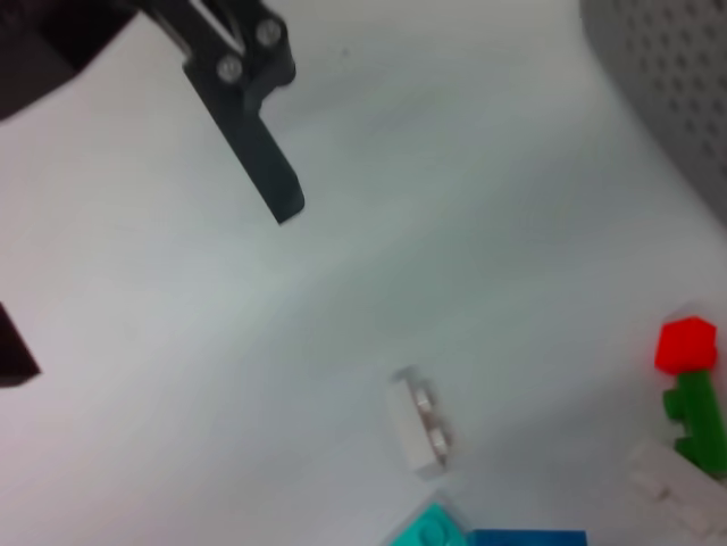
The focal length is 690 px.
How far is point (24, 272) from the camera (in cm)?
34.7
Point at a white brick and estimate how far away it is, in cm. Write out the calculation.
Location: (415, 427)
Edge pixels: (398, 372), (440, 474)
Size in the image = √((440 − 398)² + (474 − 372)²) = 110 px
Actual size ≈ 4.2 cm
Distance = focal length × actual size ÷ size in the image = 690 × 4.2 ÷ 110 = 26.3 cm
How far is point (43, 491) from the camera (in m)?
0.291
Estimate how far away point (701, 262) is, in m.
0.252
